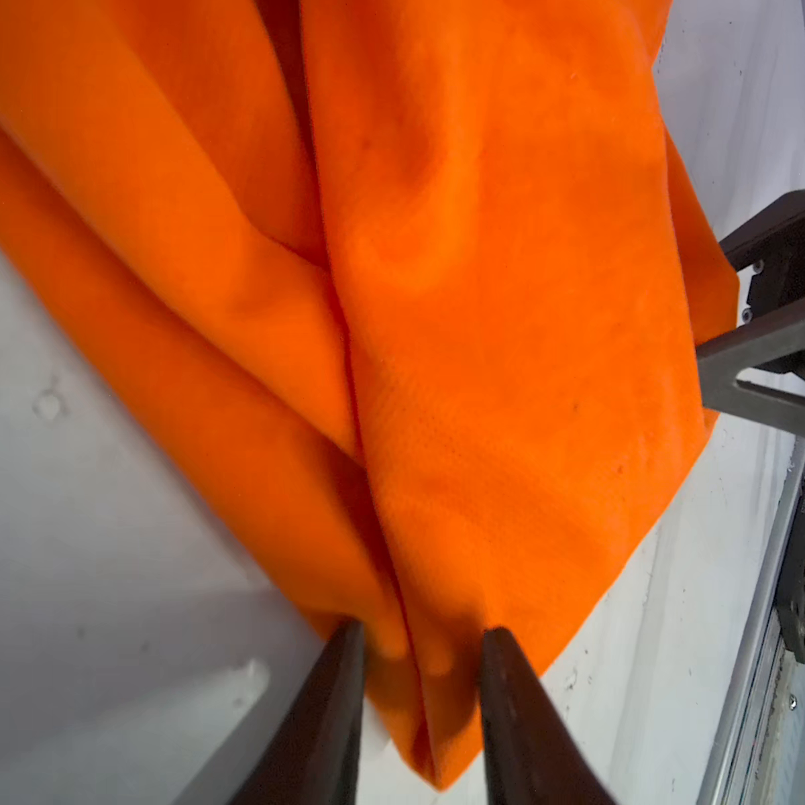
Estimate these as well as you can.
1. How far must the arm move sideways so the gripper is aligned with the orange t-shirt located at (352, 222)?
1.3 centimetres to the left.
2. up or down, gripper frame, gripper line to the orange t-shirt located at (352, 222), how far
7.8 centimetres up.
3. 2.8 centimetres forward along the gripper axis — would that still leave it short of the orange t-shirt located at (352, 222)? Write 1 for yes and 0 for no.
0
